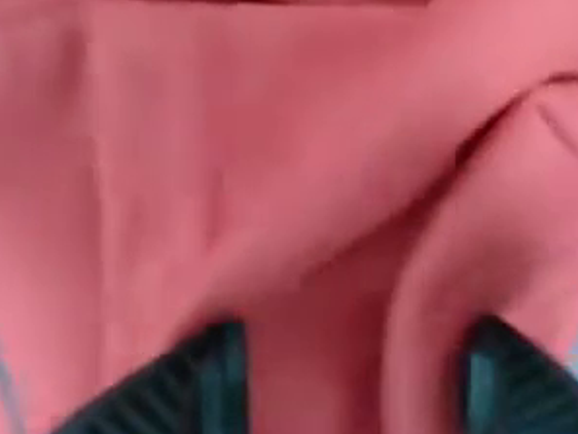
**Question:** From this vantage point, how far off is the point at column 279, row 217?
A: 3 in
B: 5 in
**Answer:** B: 5 in

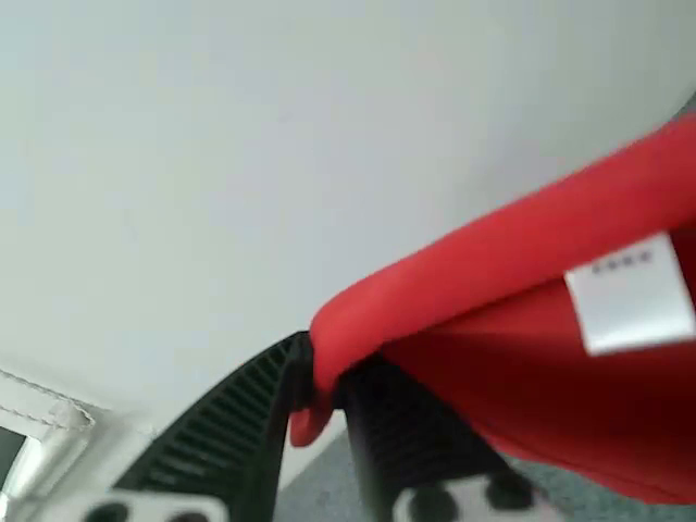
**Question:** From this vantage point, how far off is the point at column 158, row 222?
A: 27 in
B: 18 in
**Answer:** B: 18 in

